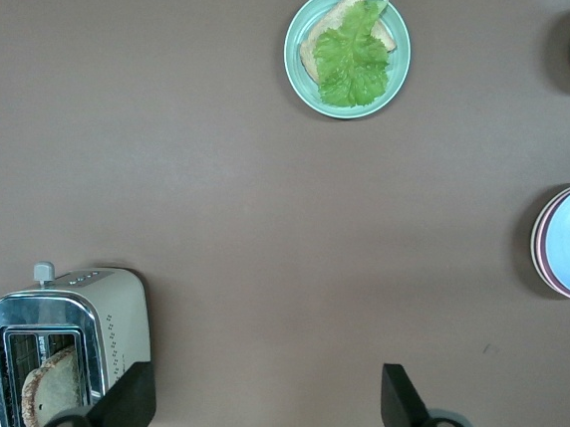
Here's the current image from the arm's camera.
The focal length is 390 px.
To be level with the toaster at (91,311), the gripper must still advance 34 cm.
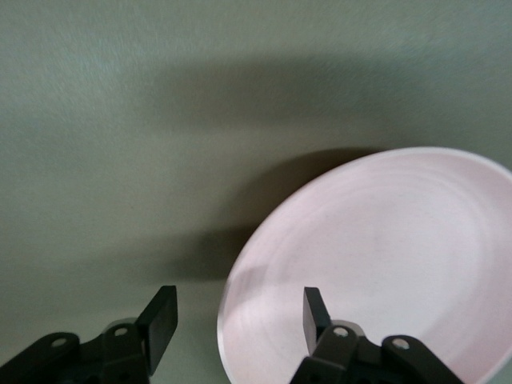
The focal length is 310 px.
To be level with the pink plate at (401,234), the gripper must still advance 3 cm.
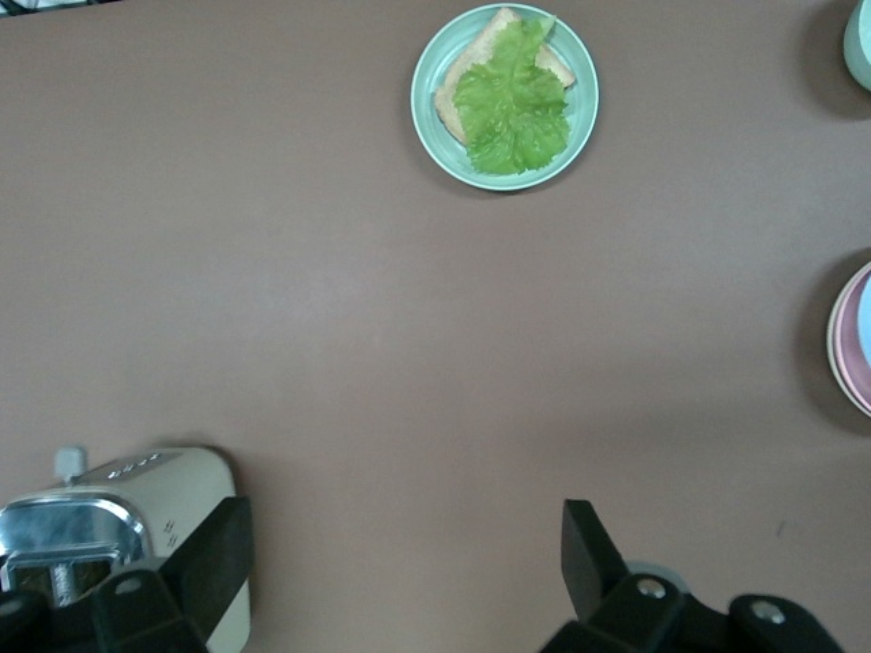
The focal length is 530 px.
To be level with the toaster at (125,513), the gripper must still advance 27 cm.
